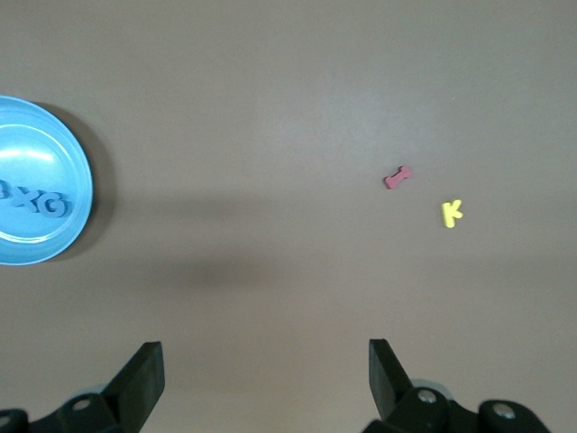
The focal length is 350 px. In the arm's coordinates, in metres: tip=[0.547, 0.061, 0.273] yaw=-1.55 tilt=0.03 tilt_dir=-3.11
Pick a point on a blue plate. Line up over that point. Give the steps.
Blue plate: at (45, 169)
Going straight down, the gripper lands at: (279, 232)
Error right in the image ≈ -0.284 m
Error up in the image ≈ 0.084 m
Image right, in the arm's axes = (cos(yaw), sin(yaw)) = (cos(-1.55), sin(-1.55)) = (0.021, -1.000)
Image up, in the arm's axes = (-sin(yaw), cos(yaw)) = (1.000, 0.021)
Move = error right · image right + error up · image up = -0.284 · (0.021, -1.000) + 0.084 · (1.000, 0.021) = (0.078, 0.286) m
Target = tip + move = (0.547, 0.061) + (0.078, 0.286) = (0.625, 0.347) m
Length of the move = √(0.078² + 0.286²) = 0.296 m
Already lined up (within 0.02 m)? 0.296 ≥ 0.02, so no
